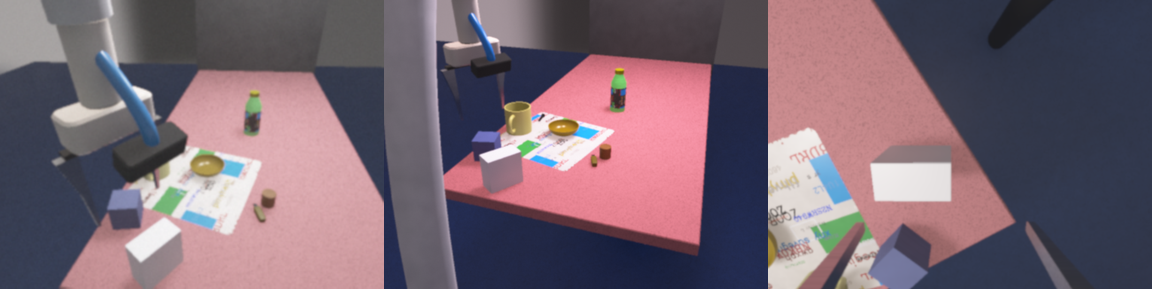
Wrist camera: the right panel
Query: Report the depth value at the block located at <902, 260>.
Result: roughly 27.6 cm
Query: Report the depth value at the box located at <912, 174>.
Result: roughly 22.6 cm
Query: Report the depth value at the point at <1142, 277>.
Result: roughly 149.7 cm
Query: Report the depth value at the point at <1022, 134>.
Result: roughly 125.7 cm
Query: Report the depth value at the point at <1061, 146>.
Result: roughly 128.1 cm
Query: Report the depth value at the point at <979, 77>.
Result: roughly 118.5 cm
